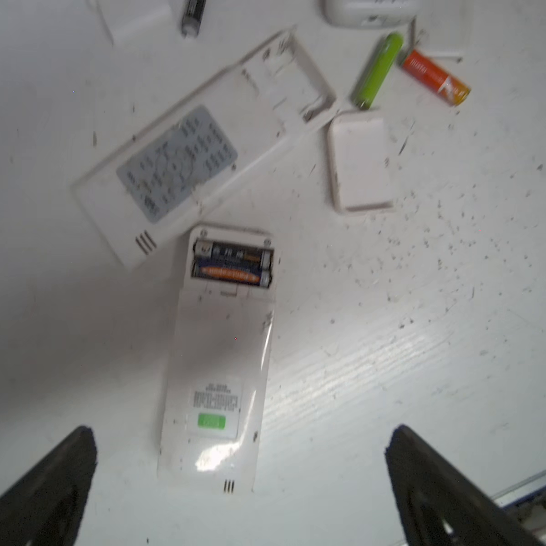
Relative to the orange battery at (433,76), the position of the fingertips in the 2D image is lower.
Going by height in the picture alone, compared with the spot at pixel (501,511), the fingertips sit higher.
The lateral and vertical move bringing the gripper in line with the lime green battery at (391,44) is 92 mm to the right and 116 mm up.
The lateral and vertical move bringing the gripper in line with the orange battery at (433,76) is 117 mm to the right and 100 mm up.
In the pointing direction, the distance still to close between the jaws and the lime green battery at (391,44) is 154 mm.
